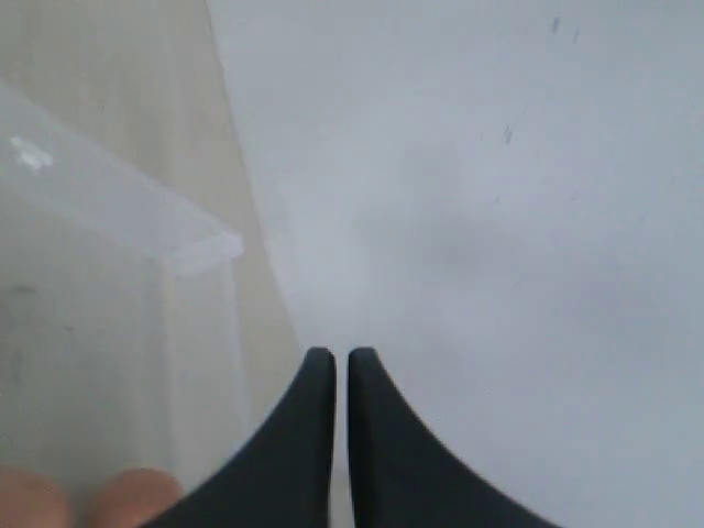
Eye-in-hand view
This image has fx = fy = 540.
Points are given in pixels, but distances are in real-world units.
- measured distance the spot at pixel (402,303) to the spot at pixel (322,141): 22 cm
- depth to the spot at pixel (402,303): 56 cm
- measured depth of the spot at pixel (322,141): 64 cm
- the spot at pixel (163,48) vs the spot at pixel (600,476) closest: the spot at pixel (600,476)
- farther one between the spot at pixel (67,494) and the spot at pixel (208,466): the spot at pixel (208,466)
